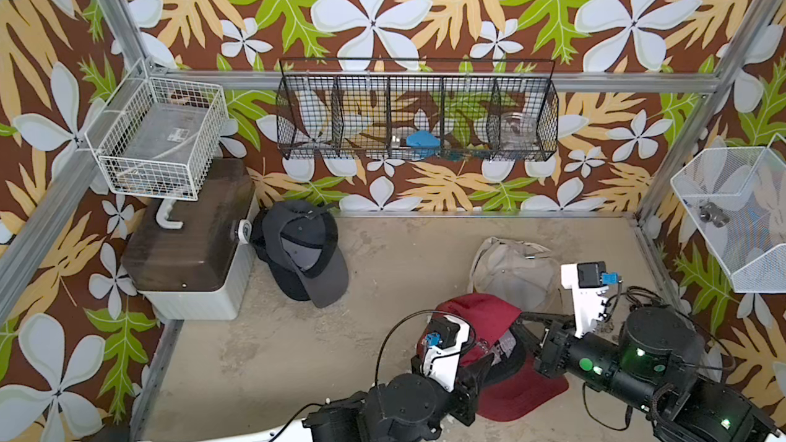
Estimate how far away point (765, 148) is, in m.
0.834
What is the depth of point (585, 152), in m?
1.118
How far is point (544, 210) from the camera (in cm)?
127.6
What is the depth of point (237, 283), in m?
1.009
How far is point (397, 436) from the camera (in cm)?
50.3
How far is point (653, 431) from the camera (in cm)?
46.9
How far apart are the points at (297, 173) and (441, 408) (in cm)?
80.5
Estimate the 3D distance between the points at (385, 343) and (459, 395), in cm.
16.2
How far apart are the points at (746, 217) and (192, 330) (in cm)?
115.1
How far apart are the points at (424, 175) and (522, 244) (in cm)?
31.4
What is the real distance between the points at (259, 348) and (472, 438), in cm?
48.6
